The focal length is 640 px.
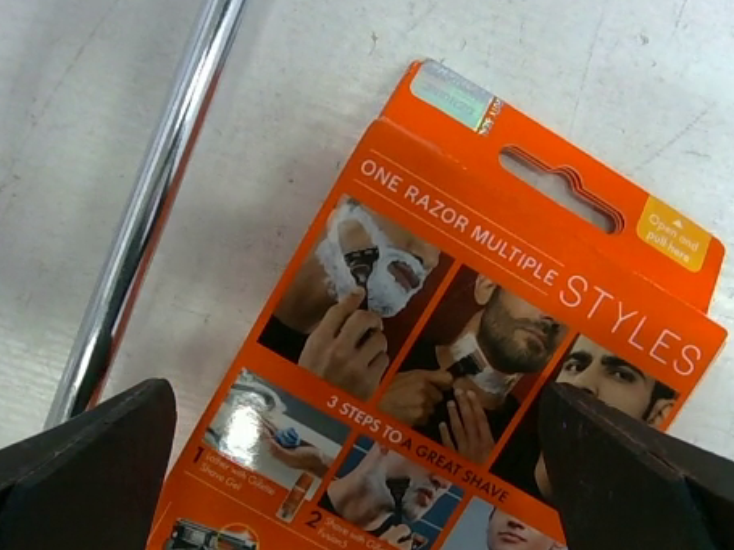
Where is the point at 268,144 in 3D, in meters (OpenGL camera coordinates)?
(-0.026, 0.034, -0.168)

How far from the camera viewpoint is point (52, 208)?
0.168 m

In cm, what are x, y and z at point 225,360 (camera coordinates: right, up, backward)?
(-3.9, -2.4, -17.3)

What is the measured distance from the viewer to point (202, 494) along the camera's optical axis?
0.532 ft

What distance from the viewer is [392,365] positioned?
0.526 ft

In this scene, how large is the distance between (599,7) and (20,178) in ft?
0.518

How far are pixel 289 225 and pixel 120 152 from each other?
0.048 metres

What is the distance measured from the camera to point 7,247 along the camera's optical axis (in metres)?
0.169

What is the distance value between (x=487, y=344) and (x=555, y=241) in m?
0.031

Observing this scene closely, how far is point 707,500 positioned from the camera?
76 mm

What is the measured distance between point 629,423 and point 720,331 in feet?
0.247

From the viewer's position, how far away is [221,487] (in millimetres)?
162

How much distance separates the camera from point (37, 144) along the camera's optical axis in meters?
0.167

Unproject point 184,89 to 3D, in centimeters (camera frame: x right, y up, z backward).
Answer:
(-4.7, 4.8, -16.6)

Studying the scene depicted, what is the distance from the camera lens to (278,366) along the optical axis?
0.525ft

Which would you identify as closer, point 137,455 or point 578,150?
point 137,455

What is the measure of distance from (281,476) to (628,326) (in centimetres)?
9.7

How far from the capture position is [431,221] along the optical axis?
0.520 ft

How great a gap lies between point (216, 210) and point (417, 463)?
0.085 m

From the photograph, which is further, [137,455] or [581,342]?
[581,342]
